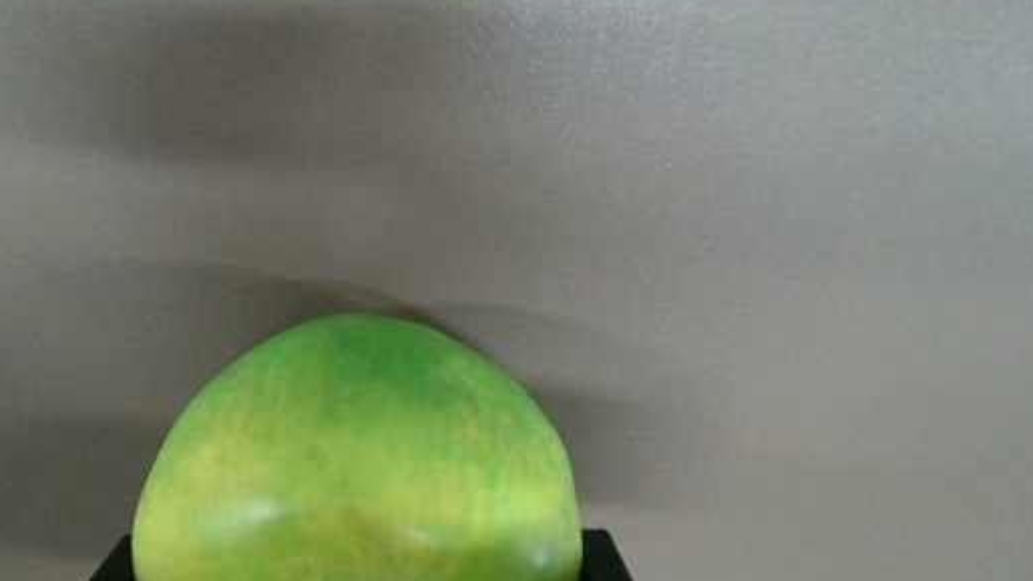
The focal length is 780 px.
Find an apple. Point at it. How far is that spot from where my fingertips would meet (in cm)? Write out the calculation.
Where the fingertips would meet: at (367, 553), depth ≈ 16.4 cm
Apple: at (358, 517), depth ≈ 11.5 cm
Forward = object depth - fingertip depth = 11.5 - 16.4 = -4.9 cm
Right of the fingertips ≈ 0.2 cm
Down from the fingertips ≈ -2.3 cm
Straight-line distance = √(forward² + right² + down²) = √((-4.9)² + 0.2² + (-2.3)²) = 5.4 cm
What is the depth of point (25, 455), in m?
0.180
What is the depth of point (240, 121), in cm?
15.9
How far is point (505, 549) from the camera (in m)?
0.120
